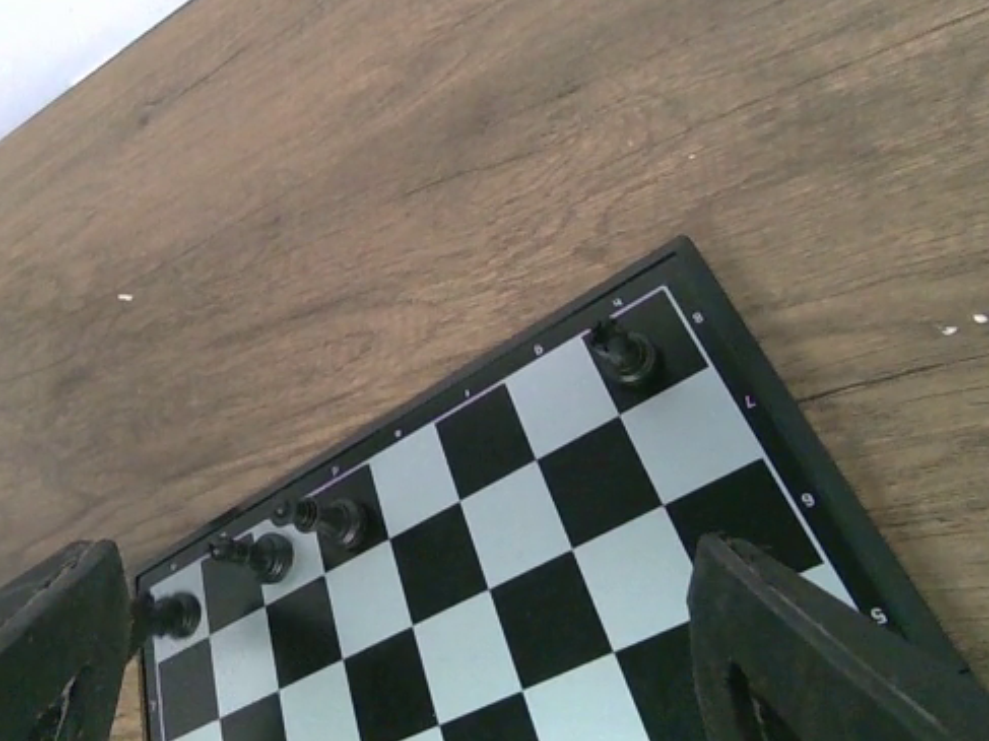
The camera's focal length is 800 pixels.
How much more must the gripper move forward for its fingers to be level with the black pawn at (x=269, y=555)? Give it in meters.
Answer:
0.163 m.
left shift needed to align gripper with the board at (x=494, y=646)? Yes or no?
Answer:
No.
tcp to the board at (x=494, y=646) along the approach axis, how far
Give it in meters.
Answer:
0.109 m.
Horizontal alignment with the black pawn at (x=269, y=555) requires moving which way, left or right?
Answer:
Left.
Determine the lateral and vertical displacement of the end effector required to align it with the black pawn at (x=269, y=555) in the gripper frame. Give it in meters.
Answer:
0.052 m to the left, 0.145 m down.
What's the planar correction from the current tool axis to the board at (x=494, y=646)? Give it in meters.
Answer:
0.029 m to the right, 0.131 m down.
